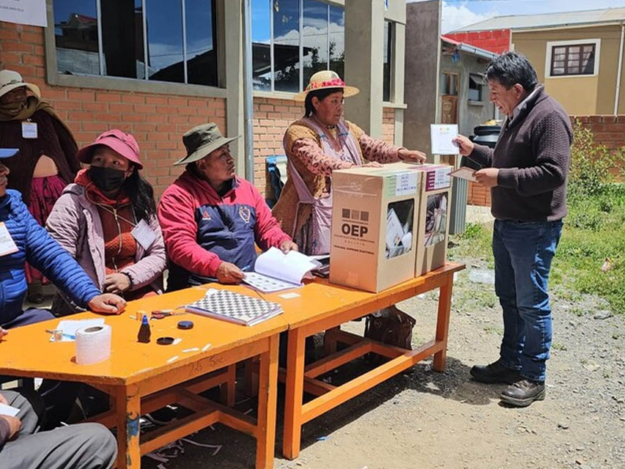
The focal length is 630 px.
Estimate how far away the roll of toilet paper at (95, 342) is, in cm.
209.4
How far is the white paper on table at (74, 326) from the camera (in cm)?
243.9
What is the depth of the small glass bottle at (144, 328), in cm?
233.8
